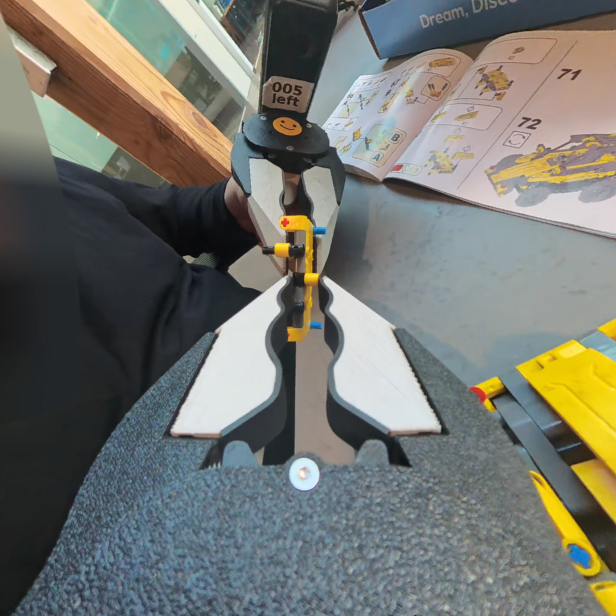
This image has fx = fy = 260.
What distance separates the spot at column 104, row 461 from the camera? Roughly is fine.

Roughly 6 centimetres

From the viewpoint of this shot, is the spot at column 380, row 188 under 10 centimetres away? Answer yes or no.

No

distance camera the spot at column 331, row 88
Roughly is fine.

Roughly 42 centimetres

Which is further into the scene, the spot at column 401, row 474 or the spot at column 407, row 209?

The spot at column 407, row 209

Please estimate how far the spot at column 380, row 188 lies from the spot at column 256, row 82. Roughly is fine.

Roughly 474 centimetres

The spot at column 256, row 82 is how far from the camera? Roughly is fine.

Roughly 373 centimetres

